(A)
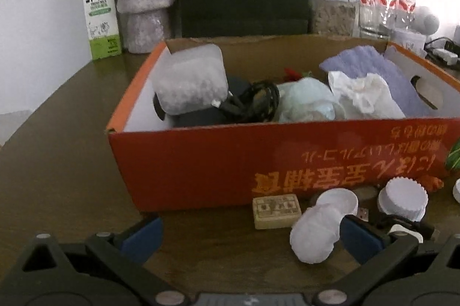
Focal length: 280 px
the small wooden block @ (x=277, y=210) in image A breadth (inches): 0.9
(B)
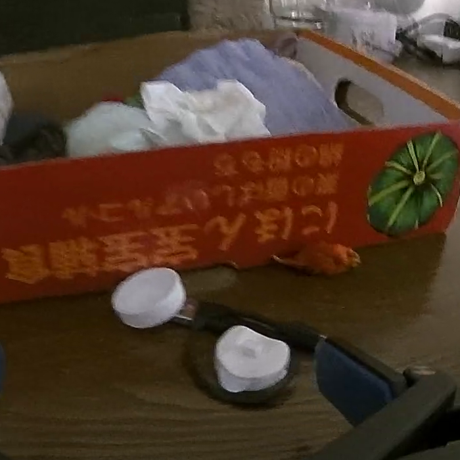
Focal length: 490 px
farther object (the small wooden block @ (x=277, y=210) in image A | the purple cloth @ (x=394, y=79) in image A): purple cloth
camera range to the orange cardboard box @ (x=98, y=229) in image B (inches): 8.1
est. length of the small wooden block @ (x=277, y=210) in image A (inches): 1.3
